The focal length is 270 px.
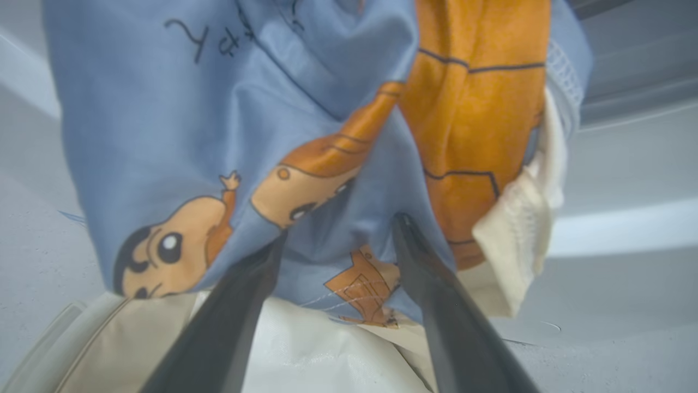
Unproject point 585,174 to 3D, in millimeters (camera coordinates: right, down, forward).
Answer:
(98, -7, 106)

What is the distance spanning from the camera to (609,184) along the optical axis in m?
0.107

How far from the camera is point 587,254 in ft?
0.412

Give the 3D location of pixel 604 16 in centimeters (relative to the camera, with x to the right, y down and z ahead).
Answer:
(8.5, -5.7, 8.2)

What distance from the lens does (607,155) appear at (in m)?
0.098

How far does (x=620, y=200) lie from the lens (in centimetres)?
11.1

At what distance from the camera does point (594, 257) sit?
0.412ft

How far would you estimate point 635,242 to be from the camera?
11.5cm

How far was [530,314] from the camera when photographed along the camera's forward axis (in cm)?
19.3

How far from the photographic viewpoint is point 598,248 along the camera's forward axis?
122mm

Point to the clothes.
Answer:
(306, 137)
